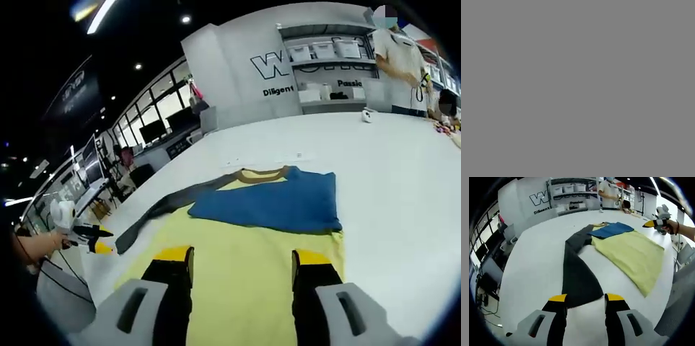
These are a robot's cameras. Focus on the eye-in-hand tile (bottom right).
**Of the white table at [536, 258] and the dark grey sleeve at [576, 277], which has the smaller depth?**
the dark grey sleeve

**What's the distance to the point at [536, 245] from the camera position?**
0.32 meters

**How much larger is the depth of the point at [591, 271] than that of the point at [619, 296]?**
0.11 meters

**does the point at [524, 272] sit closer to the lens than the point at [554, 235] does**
yes

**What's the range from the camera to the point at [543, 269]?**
0.21 meters

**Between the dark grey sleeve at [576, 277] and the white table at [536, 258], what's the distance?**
0.19 meters

